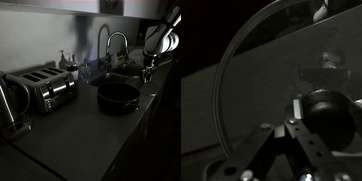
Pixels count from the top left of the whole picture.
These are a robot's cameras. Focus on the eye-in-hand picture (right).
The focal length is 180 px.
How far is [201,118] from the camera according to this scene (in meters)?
0.315

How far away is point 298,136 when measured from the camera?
10.2 cm

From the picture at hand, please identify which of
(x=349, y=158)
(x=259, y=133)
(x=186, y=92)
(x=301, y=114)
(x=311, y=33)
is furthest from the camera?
(x=186, y=92)

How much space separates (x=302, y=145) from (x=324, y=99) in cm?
7.8

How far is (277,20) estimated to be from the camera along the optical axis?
20.5cm

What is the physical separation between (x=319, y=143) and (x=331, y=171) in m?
0.022

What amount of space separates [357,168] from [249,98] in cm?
18.0

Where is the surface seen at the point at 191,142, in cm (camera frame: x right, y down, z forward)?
(-13.6, 9.0, 33.7)

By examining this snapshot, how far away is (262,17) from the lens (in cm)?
19.4

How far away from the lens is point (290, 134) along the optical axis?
0.368 feet

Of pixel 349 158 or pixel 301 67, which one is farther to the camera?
pixel 301 67

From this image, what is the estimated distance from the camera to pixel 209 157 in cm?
34.2

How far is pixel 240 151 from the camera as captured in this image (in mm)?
98

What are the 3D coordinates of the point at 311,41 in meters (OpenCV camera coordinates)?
(0.050, -0.062, 0.229)

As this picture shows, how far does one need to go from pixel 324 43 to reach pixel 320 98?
9.6 cm

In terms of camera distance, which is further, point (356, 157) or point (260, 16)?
point (260, 16)

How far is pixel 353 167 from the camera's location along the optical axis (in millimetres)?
84
